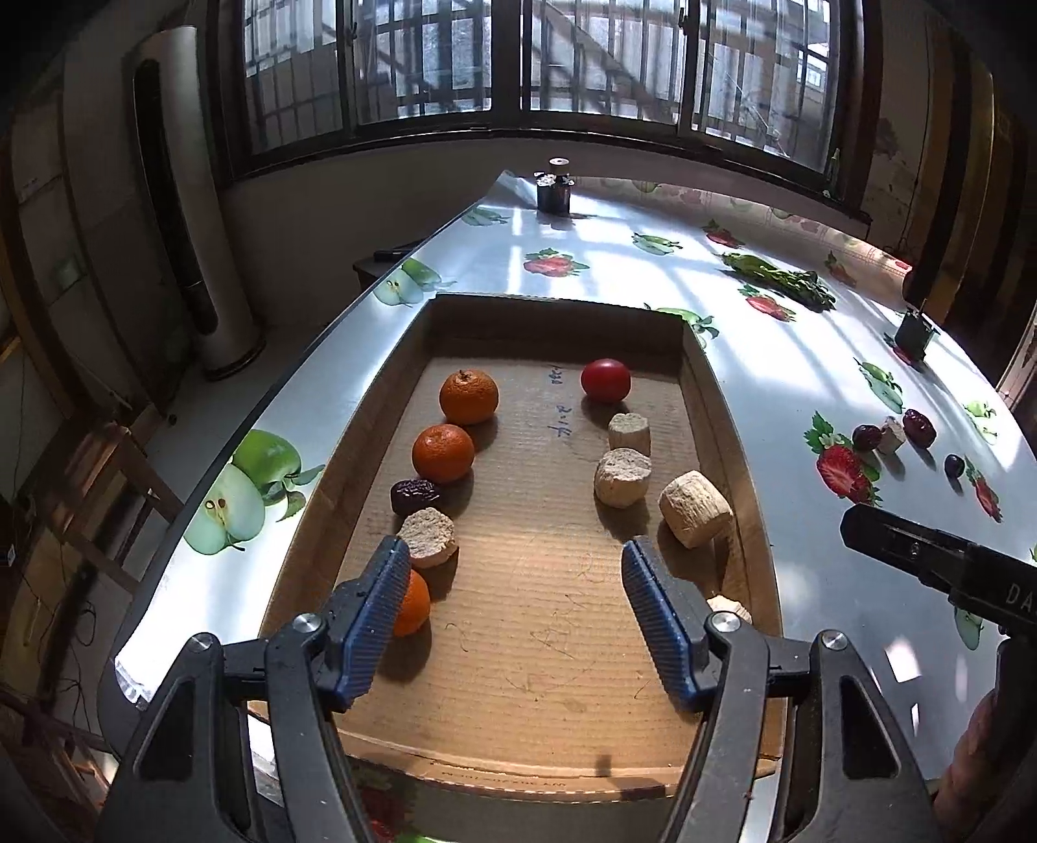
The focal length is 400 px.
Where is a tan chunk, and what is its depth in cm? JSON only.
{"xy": [693, 508], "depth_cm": 17.1}
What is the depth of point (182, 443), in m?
1.223
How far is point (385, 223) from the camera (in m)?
1.304
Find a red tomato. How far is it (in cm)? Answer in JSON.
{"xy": [603, 379], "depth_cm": 24.7}
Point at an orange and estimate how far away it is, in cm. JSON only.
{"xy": [444, 452], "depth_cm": 20.1}
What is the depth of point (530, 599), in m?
0.171
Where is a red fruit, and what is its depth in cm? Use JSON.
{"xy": [837, 463], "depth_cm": 22.8}
